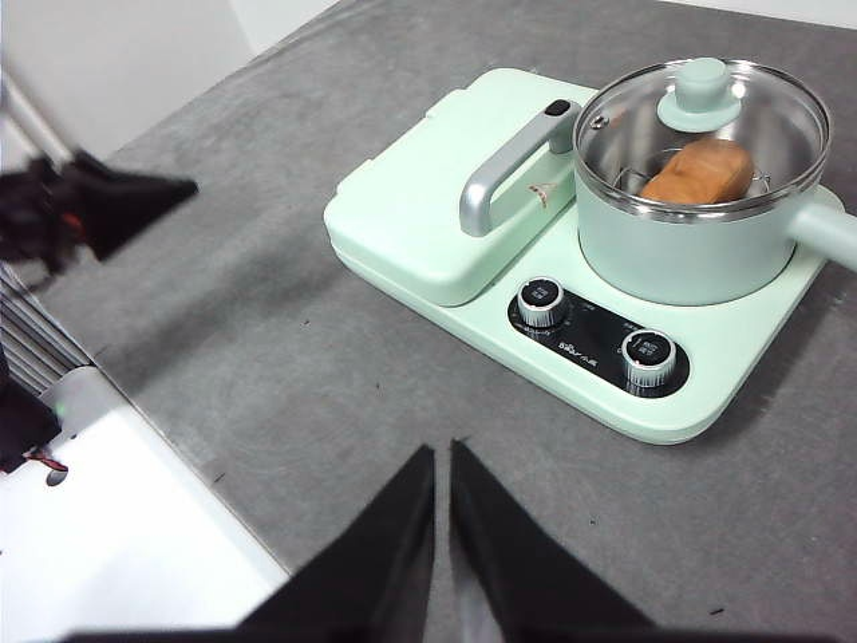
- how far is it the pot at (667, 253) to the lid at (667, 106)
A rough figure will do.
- 9 cm
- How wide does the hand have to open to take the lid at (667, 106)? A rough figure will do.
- 10 cm
